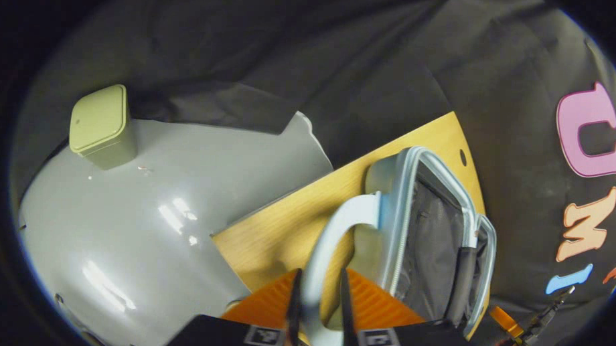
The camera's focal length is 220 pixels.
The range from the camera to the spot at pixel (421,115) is 66.9 centimetres.
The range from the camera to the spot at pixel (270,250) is 14.4 centimetres.
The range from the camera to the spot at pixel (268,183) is 91.3 centimetres.
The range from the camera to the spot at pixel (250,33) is 41.1 centimetres.
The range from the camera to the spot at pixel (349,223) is 13.1 centimetres.
